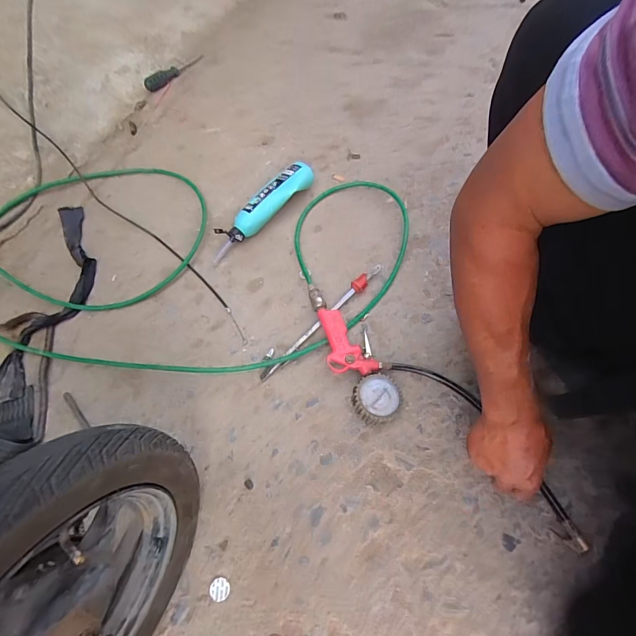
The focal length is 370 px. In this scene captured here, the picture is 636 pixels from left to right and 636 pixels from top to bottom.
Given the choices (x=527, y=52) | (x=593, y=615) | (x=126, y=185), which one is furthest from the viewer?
(x=126, y=185)

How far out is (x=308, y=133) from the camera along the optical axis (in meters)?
0.817

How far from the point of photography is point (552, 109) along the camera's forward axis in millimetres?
245

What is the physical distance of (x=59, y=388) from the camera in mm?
602

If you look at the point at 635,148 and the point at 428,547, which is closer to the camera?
the point at 635,148

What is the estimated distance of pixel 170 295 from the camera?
2.189 ft

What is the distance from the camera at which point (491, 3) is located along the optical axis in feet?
3.314

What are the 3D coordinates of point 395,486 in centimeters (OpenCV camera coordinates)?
(10.7, 23.3, 51.5)

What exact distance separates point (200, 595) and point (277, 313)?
16.00 inches

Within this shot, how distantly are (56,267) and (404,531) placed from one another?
0.750 meters

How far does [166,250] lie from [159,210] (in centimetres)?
10.3

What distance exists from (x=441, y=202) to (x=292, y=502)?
0.587 meters

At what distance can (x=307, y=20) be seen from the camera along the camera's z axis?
101.0 cm

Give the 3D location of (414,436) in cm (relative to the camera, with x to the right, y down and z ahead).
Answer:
(14.0, 17.1, 54.1)

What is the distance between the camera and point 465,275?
14.07 inches

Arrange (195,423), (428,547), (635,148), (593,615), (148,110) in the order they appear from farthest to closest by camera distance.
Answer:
(148,110), (195,423), (428,547), (593,615), (635,148)

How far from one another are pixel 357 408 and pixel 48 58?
1.026 metres

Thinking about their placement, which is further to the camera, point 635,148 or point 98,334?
point 98,334

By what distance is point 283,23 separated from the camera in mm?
982

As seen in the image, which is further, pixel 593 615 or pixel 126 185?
pixel 126 185

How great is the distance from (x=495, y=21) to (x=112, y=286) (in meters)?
1.114

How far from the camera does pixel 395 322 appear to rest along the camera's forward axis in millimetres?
620

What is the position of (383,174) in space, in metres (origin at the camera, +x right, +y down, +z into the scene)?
(0.130, -0.285, 0.755)
